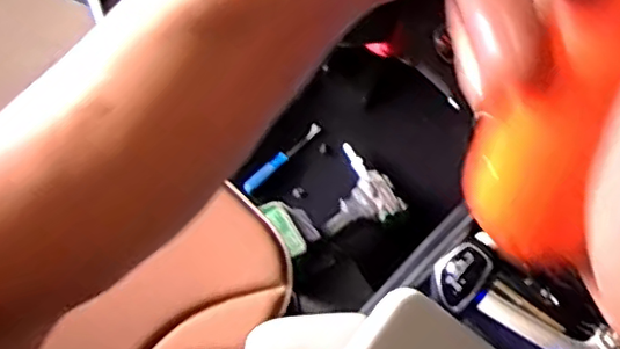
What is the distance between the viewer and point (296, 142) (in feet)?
4.175

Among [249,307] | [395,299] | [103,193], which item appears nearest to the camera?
[103,193]

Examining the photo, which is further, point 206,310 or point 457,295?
point 206,310

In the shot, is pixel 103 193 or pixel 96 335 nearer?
pixel 103 193

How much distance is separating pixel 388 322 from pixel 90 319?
0.337 m

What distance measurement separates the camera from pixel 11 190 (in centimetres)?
27.5

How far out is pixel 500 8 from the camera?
12.0 centimetres

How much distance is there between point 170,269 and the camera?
0.751 m

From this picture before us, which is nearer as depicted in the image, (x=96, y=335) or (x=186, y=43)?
(x=186, y=43)

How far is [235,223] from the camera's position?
29.22 inches

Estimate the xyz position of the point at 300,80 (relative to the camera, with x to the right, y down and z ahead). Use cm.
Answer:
(-0.3, -3.3, 24.0)

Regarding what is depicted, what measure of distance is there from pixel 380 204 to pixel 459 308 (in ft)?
1.781

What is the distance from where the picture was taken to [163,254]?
752mm

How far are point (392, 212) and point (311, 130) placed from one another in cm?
24.8

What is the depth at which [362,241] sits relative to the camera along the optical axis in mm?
1179

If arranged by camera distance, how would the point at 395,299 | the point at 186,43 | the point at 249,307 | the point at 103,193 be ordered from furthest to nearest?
1. the point at 249,307
2. the point at 395,299
3. the point at 103,193
4. the point at 186,43

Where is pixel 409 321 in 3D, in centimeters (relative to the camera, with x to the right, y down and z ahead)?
(8.6, 12.7, 60.2)

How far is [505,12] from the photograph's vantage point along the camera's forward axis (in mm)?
119

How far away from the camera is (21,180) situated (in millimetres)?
272

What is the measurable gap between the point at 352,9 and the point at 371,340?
431 mm

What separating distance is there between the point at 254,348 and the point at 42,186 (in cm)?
41.4

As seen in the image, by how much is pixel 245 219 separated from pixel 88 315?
0.195 meters

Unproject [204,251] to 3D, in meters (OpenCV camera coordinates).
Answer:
(-0.113, 0.082, 0.747)
